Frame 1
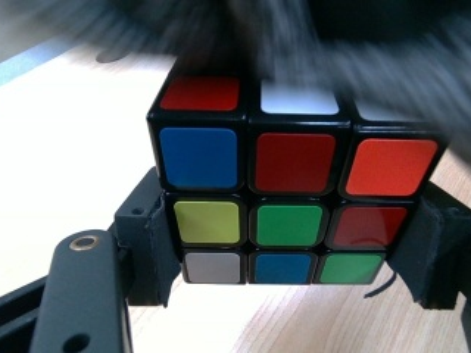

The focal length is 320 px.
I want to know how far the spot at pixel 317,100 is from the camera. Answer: 0.072 metres
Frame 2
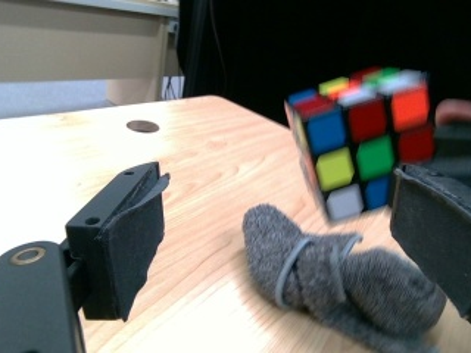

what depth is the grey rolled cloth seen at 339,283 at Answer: 0.224 metres
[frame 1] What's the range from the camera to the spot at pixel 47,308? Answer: 0.054 metres
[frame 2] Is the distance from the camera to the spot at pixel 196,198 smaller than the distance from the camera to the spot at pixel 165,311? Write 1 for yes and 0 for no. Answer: 0
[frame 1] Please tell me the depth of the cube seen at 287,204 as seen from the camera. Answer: 0.081 metres
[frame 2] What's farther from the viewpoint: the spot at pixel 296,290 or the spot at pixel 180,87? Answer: The spot at pixel 180,87
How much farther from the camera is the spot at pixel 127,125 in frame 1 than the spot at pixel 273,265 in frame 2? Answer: 0.074 metres
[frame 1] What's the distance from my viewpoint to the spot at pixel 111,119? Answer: 0.328 metres
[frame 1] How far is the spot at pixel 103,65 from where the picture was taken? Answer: 0.417 metres
